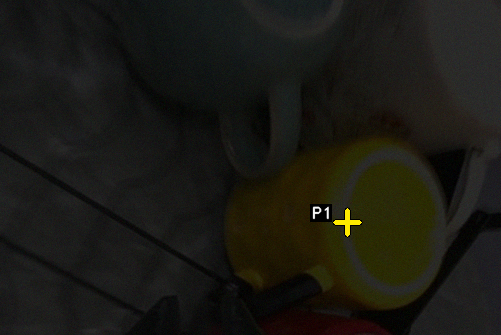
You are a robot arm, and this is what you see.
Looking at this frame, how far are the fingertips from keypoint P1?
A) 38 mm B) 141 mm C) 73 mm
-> B) 141 mm
